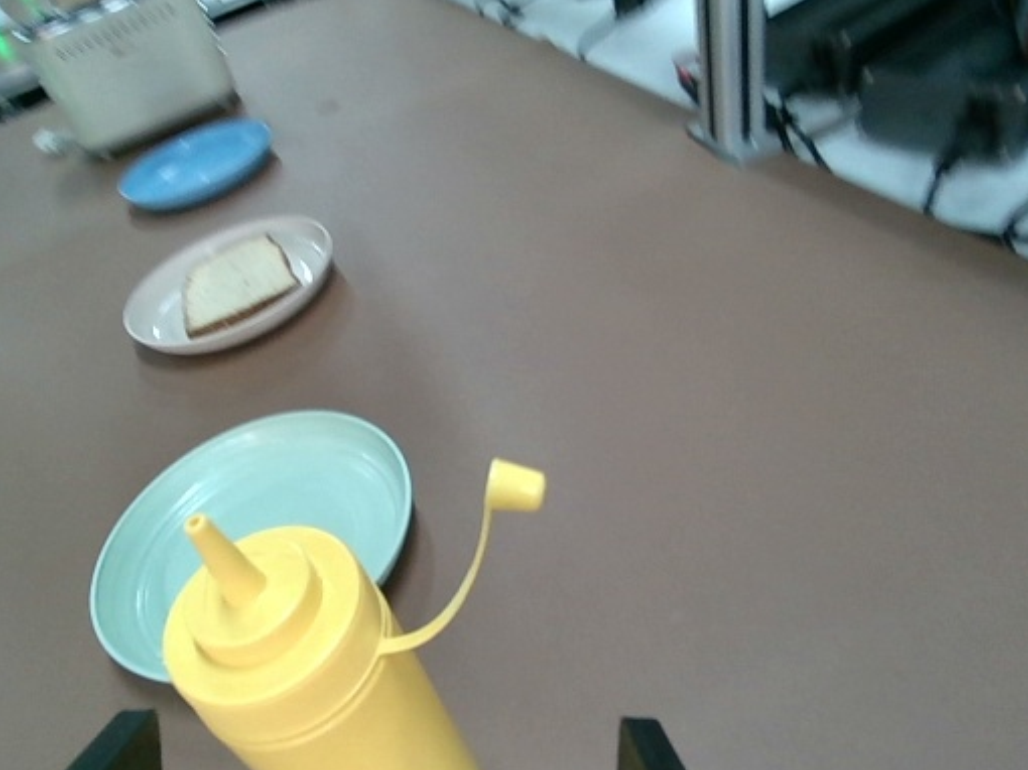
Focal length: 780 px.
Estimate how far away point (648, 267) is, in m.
0.58
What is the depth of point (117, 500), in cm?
54.9
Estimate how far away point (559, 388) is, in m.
0.51
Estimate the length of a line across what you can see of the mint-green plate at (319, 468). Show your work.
Actual size ≈ 19.7 cm
Edge pixels: (92, 605), (404, 459)
Size in the image = √((404 - 92)² + (605 - 459)²) = 344 px
